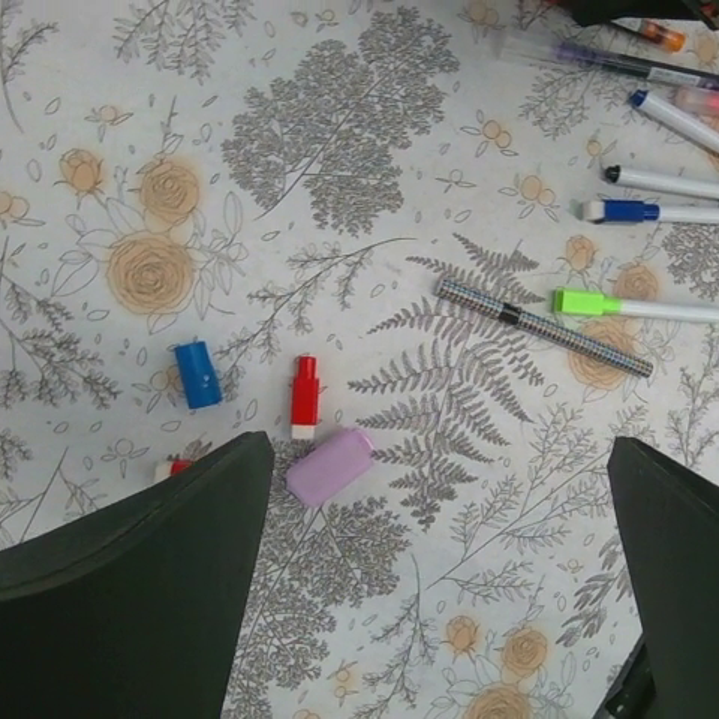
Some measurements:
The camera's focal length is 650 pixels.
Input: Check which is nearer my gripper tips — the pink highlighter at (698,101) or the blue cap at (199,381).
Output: the blue cap
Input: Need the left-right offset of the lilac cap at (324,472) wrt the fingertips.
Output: left by 6.0 cm
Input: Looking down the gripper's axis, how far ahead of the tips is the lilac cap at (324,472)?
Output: 8.1 cm
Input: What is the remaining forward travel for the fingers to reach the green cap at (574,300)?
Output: 16.6 cm
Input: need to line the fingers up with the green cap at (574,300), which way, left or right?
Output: right
